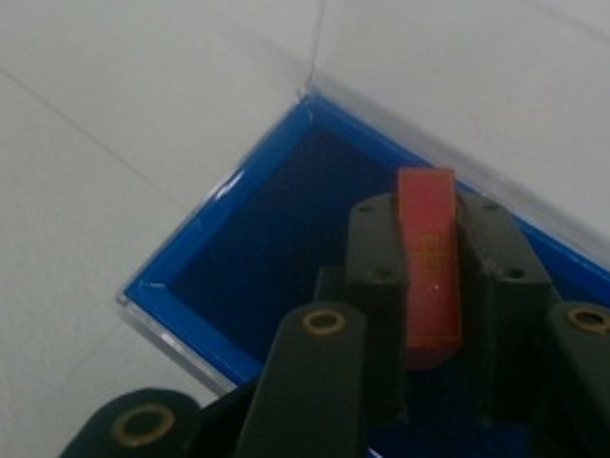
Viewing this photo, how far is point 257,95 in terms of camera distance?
0.191 metres

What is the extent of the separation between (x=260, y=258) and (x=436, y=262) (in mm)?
68

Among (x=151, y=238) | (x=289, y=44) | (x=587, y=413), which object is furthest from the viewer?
(x=289, y=44)

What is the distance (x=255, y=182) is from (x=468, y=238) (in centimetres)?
8.6

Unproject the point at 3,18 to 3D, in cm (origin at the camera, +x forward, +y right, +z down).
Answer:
(21.7, -11.5, -8.2)

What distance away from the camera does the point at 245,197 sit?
0.519 ft

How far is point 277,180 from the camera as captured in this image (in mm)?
160

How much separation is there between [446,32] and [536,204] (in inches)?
3.03

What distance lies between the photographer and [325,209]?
0.507 ft

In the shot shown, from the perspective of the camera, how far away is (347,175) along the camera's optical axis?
0.519 feet

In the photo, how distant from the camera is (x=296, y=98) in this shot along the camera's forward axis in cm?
18.9

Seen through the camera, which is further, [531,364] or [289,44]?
[289,44]

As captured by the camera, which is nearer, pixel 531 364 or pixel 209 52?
pixel 531 364

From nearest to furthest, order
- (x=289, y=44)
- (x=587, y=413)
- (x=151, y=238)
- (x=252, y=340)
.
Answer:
1. (x=587, y=413)
2. (x=252, y=340)
3. (x=151, y=238)
4. (x=289, y=44)

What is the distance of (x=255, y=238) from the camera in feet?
0.503

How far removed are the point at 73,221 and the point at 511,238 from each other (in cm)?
14.3

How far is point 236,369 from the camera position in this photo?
0.456 ft

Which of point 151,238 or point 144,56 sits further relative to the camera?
point 144,56

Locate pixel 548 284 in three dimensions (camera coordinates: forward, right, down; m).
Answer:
(0.071, 0.035, 0.008)

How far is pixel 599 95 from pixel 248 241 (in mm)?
135

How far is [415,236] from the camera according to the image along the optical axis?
95mm

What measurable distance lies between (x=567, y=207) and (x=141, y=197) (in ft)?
0.457

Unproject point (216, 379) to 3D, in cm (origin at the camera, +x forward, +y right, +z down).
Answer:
(14.0, -2.2, 3.8)
